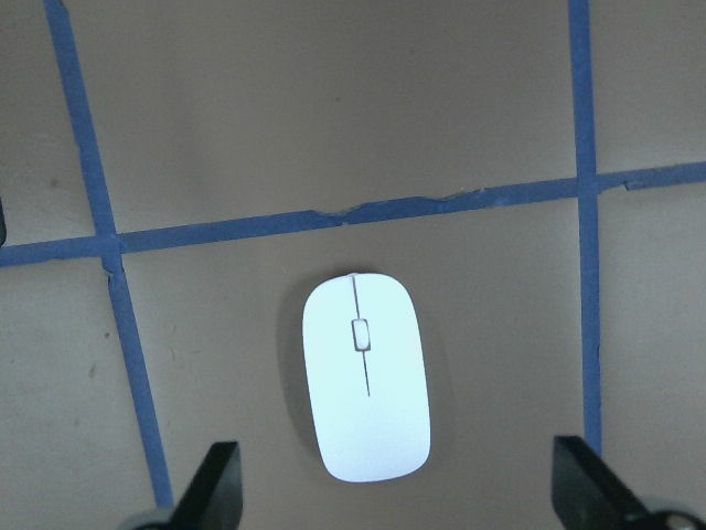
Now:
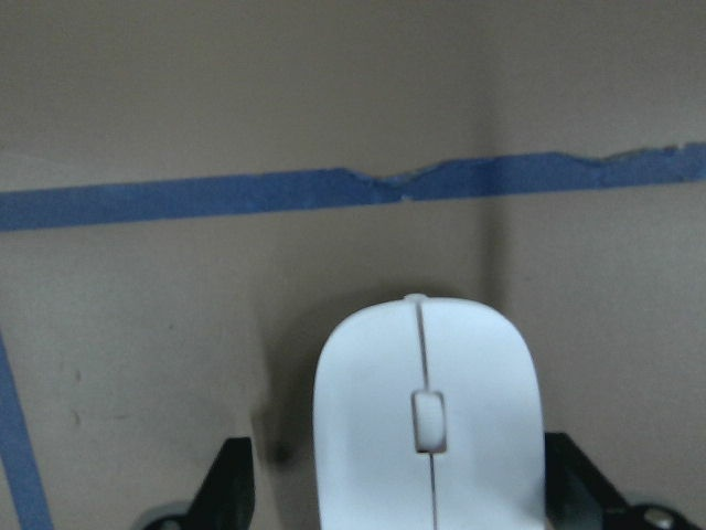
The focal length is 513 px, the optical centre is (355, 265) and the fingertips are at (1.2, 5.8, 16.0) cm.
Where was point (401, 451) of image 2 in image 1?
[348, 350]
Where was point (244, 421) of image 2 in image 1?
[264, 349]
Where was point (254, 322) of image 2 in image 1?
[269, 294]
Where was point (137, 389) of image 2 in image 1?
[206, 336]
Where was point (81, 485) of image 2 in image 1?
[175, 393]
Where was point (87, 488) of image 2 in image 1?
[178, 394]
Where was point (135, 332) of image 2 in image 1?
[205, 304]
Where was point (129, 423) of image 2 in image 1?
[202, 355]
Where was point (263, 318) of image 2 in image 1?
[273, 292]
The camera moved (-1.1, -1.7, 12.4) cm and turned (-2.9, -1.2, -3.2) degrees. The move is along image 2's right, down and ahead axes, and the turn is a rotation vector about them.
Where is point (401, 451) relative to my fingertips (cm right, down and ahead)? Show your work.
Same point in image 1: (348, 350)
Lens distortion: small
Without the rotation = (348, 350) rotated by (2.9, 1.2, 3.2) degrees = (355, 323)
Shift in y = 323 - 451 = -128 px
Pixels from centre = 323 - 265 = 58 px
Depth = (focal length * move down - pixels from centre * move ahead) / shift = (513 * (-1.7) - 58 * 12.4) / (-128) = (-872.1 - 719.2) / (-128) = -1591.3 / (-128) = 12.4 cm
Right of the camera = (x - centre x) * depth / focal length = (401 - 355) * 12.4 / 513 = 1.1 cm
Down from the camera = (y - centre y) * depth / focal length = (451 - 265) * 12.4 / 513 = 4.5 cm
Offset = (right, down, depth) - fingertips = (1.1, 4.5, 12.4) - (1.2, 5.8, 16.0) = (-0.1, -1.3, -3.6) cm
Would the fingertips close on that exact spot? maybe
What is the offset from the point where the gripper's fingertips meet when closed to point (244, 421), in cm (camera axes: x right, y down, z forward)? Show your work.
Same point in image 1: (264, 349)
Lens distortion: small
Without the rotation = (264, 349) rotated by (2.9, 1.2, 3.2) degrees = (272, 317)
Shift in y = 317 - 421 = -104 px
Pixels from centre = 317 - 265 = 52 px
Depth = (focal length * move down - pixels from centre * move ahead) / shift = (513 * (-1.7) - 52 * 12.4) / (-104) = (-872.1 - 644.8) / (-104) = -1516.9 / (-104) = 14.6 cm
Right of the camera = (x - centre x) * depth / focal length = (244 - 355) * 14.6 / 513 = -3.2 cm
Down from the camera = (y - centre y) * depth / focal length = (421 - 265) * 14.6 / 513 = 4.4 cm
Offset = (right, down, depth) - fingertips = (-3.2, 4.4, 14.6) - (1.2, 5.8, 16.0) = (-4.4, -1.4, -1.4) cm
Would the fingertips close on that exact spot? maybe
